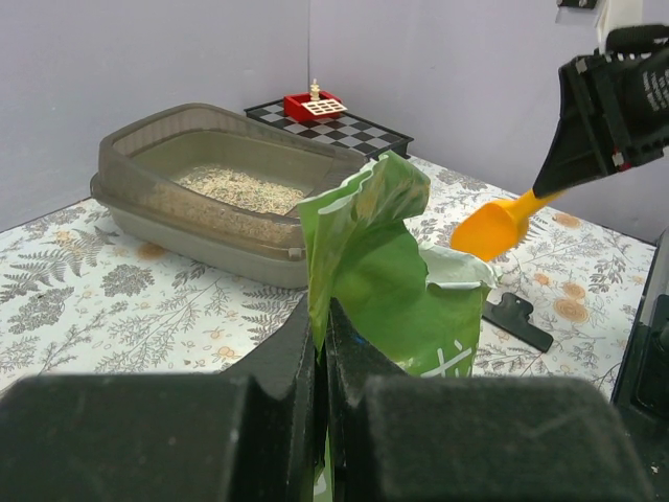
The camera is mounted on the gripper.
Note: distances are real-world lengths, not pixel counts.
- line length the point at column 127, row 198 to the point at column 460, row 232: 16.1 inches
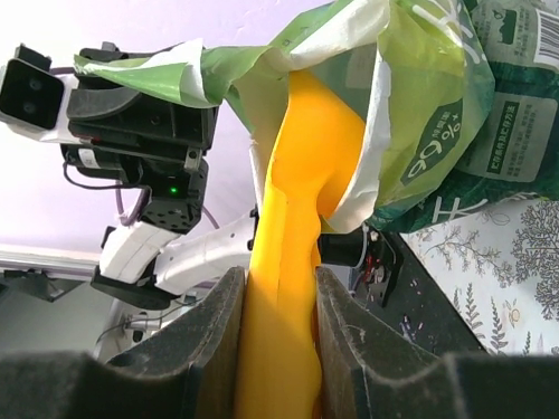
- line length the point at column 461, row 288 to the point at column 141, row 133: 10.6 inches
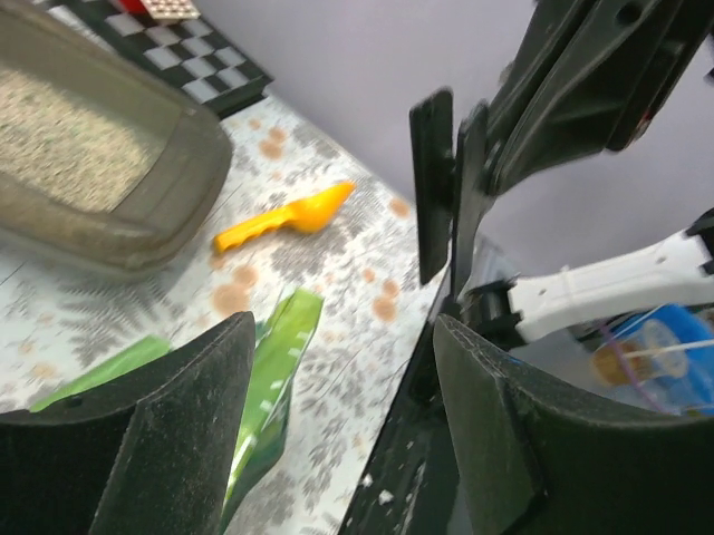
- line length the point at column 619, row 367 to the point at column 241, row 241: 26.3 inches
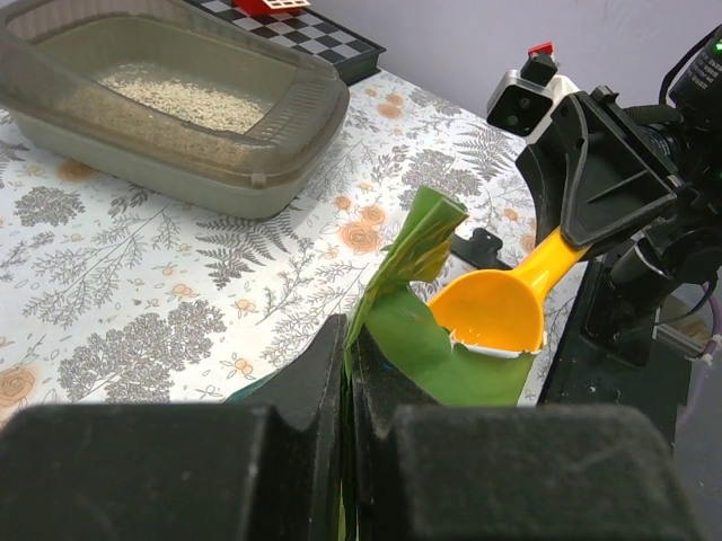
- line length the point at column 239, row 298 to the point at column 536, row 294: 10.5 inches
